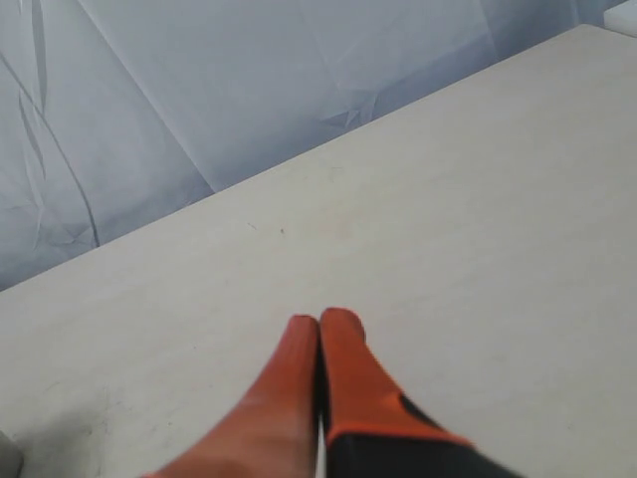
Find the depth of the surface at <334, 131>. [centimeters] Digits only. 71.9
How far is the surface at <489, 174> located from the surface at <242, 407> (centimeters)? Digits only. 42.9
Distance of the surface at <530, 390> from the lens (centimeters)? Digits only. 28.3
